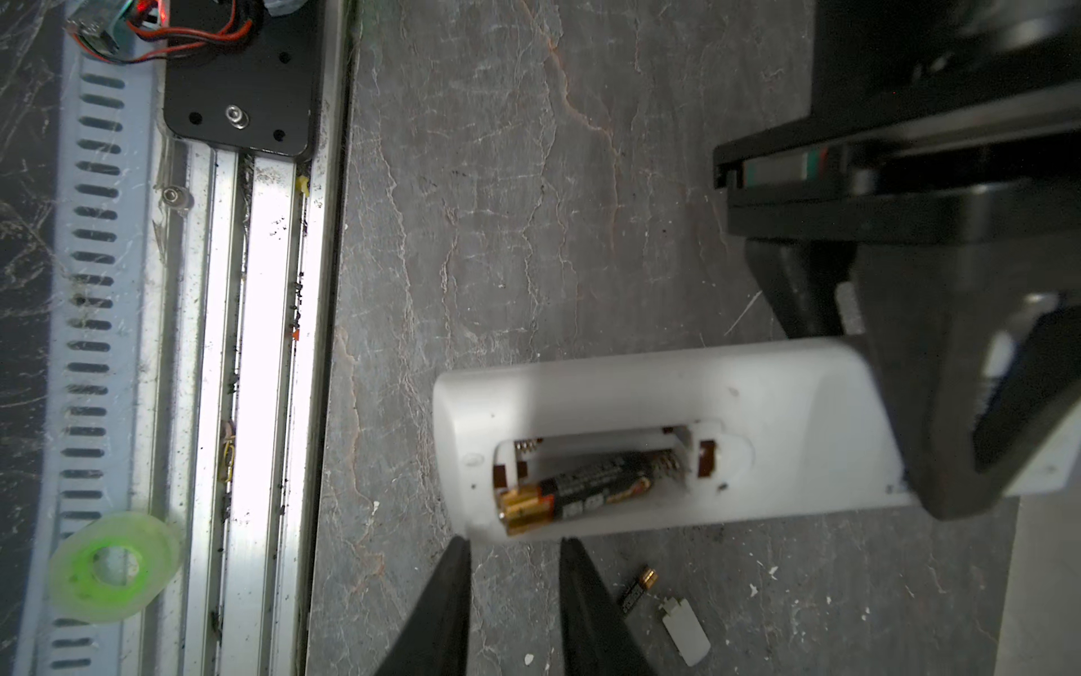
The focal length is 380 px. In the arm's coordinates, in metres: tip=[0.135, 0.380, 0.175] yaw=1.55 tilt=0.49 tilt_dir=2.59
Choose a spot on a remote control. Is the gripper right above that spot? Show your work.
Remote control: pixel (643, 386)
Where the gripper would land: (504, 535)
Offset right in the picture ≈ 0.034 m
Offset up in the picture ≈ 0.039 m
Picture right, in the arm's axes = (cos(yaw), sin(yaw)) = (cos(1.55), sin(1.55)) = (0.021, 1.000)
Picture up, in the arm's axes = (-sin(yaw), cos(yaw)) = (-1.000, 0.021)
Move = offset right * picture right + offset up * picture up = 0.034 * (0.021, 1.000) + 0.039 * (-1.000, 0.021) = (-0.038, 0.035) m
New position = tip + move = (0.135, 0.380) + (-0.038, 0.035) = (0.097, 0.415) m
Distance to move = sqrt((-0.038)^2 + 0.035^2) = 0.052 m
Lined up (within 0.02 m)? 0.052 >= 0.02, so no
